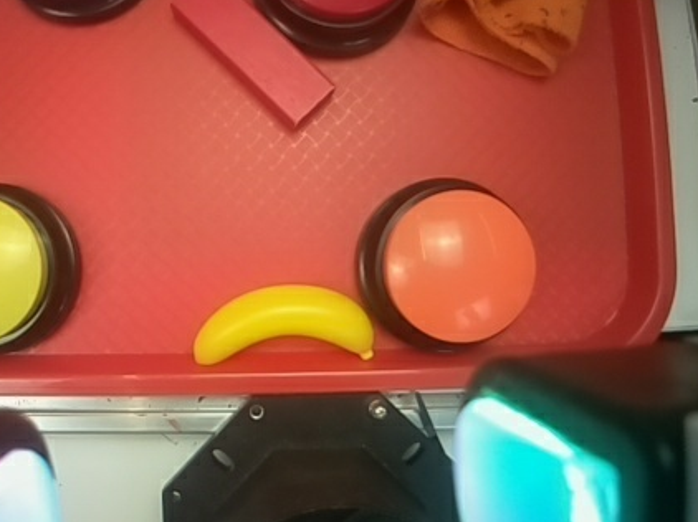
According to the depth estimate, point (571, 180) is 31.7 centimetres from the camera.
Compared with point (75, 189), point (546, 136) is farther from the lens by 4.7 centimetres.
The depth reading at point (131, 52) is 27.5 centimetres.
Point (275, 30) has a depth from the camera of 27.8 centimetres.
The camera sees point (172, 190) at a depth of 27.7 centimetres.
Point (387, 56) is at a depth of 29.9 centimetres.
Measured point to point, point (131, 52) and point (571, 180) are 25.1 centimetres apart.
